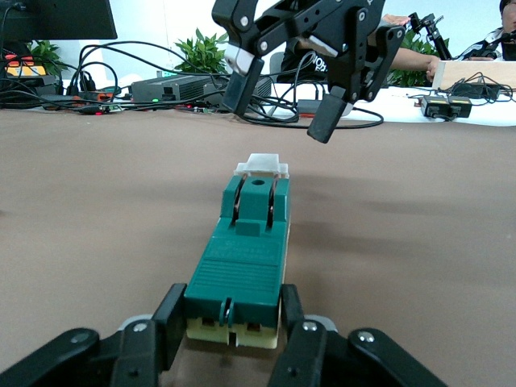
Q: How far away from the viewer does the narrow dark-green rectangular load switch seen at (246, 267) sit?
[1] 0.318 metres
[2] 0.079 metres
[3] 0.159 metres
A: [3] 0.159 metres
Q: Grasp planning: width of the narrow dark-green rectangular load switch seen at (246, 267)?
[1] 0.044 metres
[2] 0.030 metres
A: [1] 0.044 metres
